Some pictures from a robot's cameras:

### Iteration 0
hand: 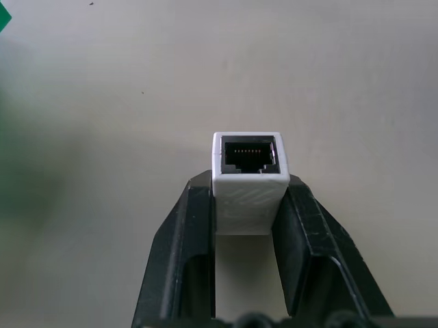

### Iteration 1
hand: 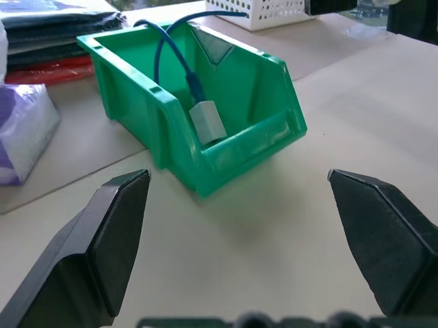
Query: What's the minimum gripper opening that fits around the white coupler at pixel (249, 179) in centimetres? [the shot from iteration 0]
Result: The white coupler at pixel (249, 179) is approximately 2.1 cm in width.
